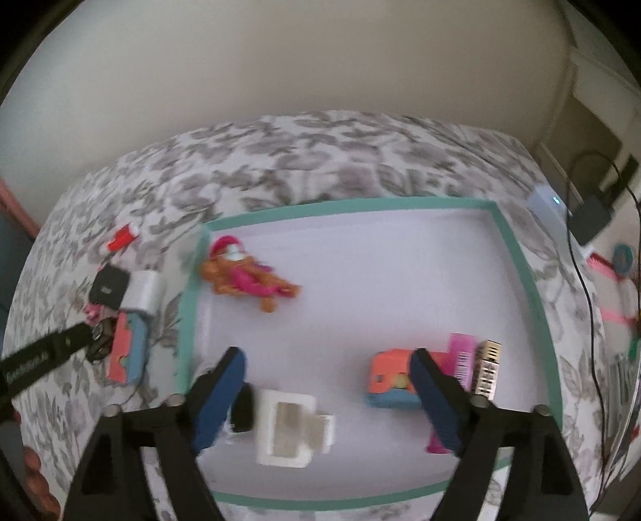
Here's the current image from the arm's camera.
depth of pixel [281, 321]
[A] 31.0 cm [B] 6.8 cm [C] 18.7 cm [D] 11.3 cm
C
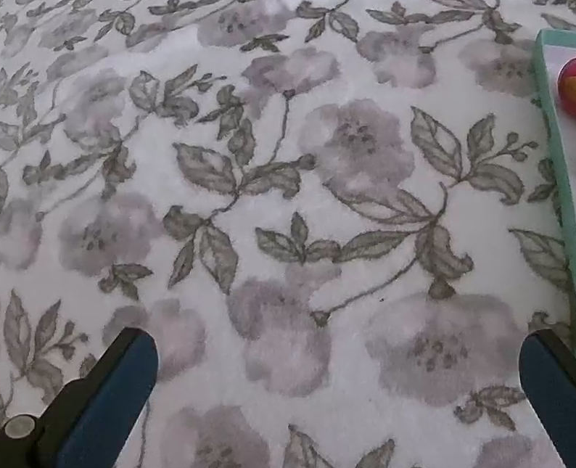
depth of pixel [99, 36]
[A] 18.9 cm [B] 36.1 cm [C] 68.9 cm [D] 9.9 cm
B
